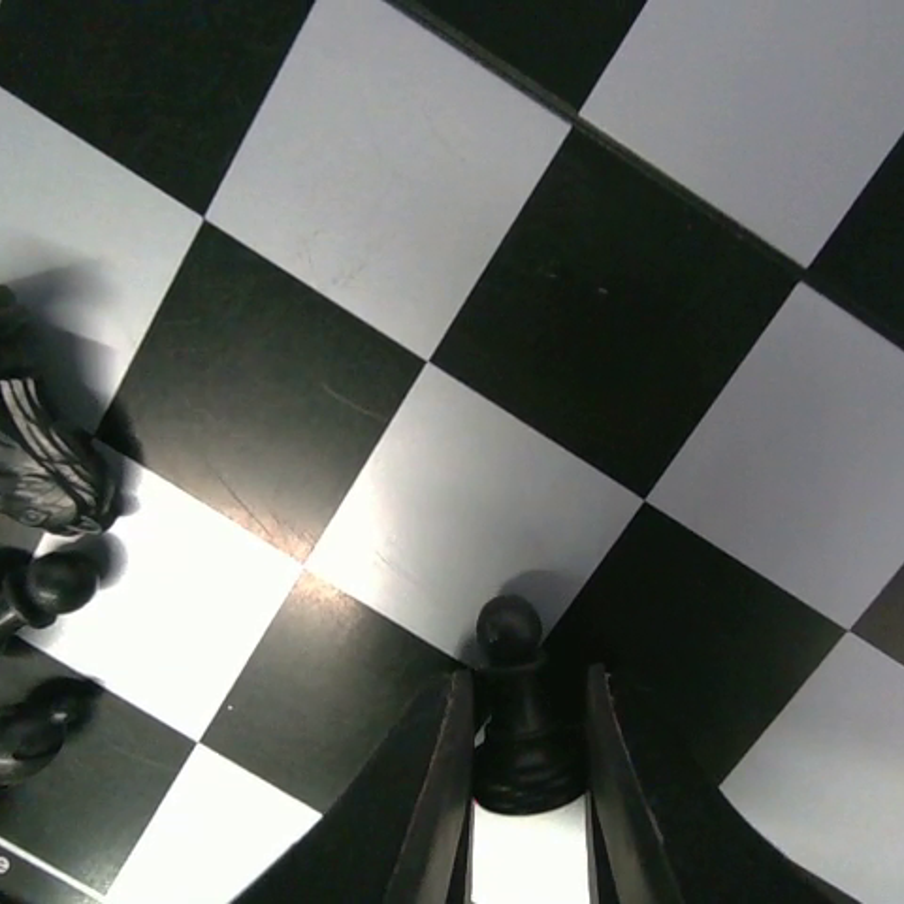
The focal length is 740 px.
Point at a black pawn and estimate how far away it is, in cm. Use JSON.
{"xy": [530, 761], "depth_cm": 8.2}
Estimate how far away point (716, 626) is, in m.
0.09
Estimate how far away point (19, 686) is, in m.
0.10
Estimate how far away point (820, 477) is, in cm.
9.0
